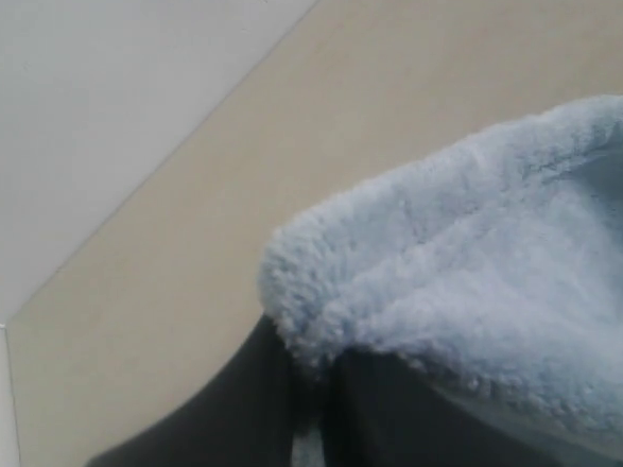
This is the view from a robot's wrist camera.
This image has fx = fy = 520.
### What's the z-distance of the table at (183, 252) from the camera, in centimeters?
Approximately 56.7 centimeters.

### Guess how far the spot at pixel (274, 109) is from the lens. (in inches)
It's roughly 21.8 inches from the lens.

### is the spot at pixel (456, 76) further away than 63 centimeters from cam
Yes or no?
No.

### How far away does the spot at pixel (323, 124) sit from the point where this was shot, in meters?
That's 0.506 meters.

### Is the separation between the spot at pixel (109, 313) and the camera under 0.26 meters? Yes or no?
No.

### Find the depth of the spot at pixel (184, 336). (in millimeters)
Around 526 millimeters.

